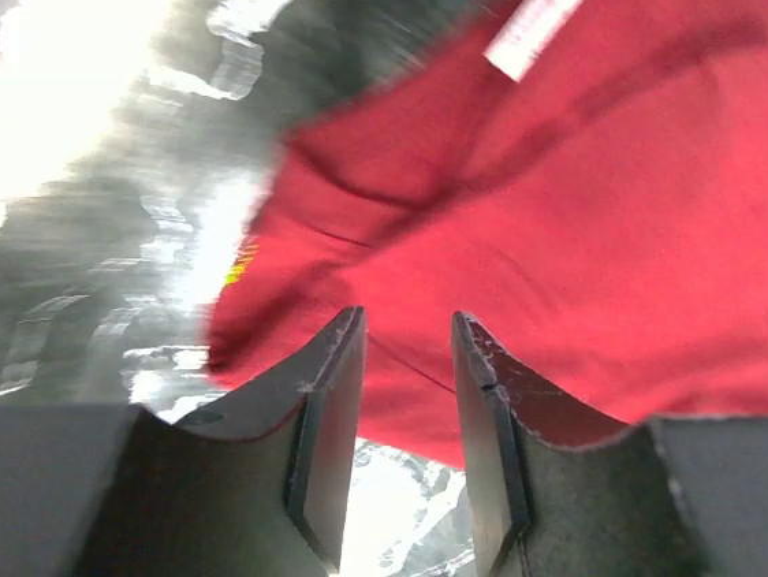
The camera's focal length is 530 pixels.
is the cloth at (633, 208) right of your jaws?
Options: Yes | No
Yes
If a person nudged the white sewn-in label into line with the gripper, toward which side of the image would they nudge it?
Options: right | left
left
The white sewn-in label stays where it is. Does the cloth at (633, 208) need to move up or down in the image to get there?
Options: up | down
up
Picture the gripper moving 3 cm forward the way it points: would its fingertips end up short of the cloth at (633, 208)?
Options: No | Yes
Yes
